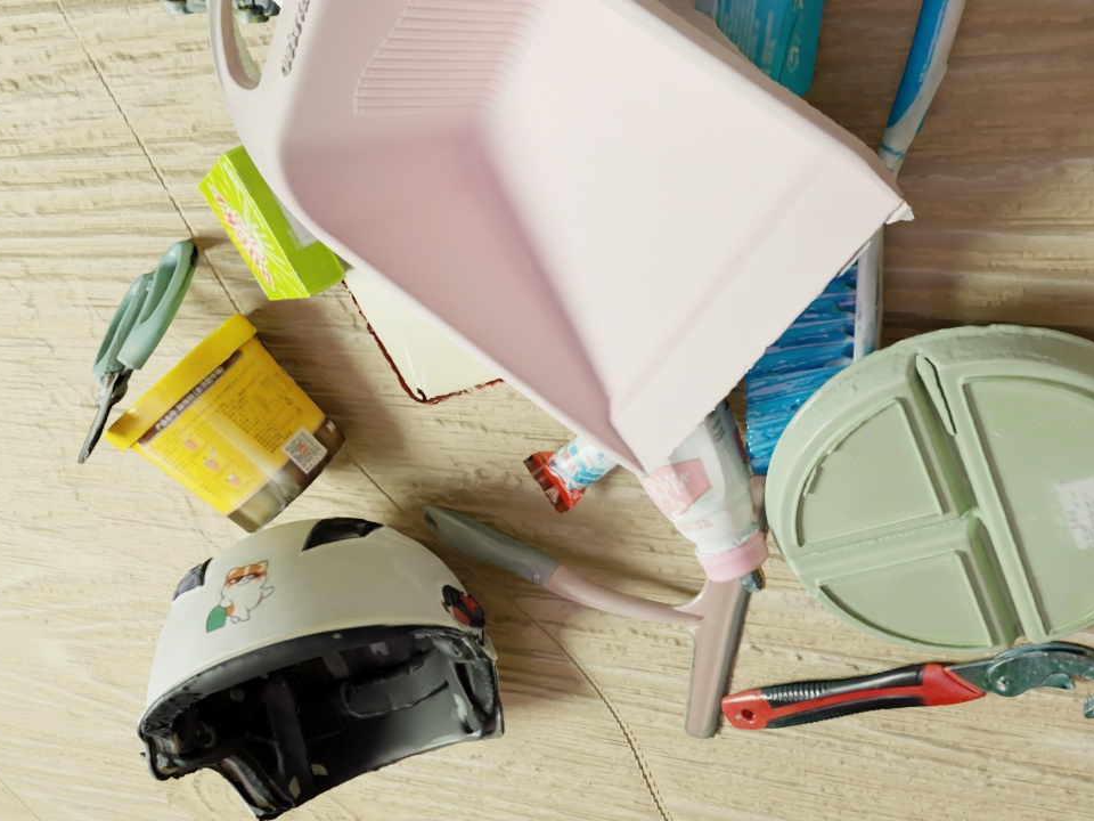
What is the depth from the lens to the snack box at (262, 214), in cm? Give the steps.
Edge pixels: (211, 167), (319, 293)
Actual size across the line of sight ≈ 9.8 cm
Size in pixels = √((319 − 211)² + (293 − 167)²) = 166 px
Focal length ≈ 1050 px
Depth = focal length × actual size / size in pixels = 1050 × 9.8 / 166 = 62.0 cm
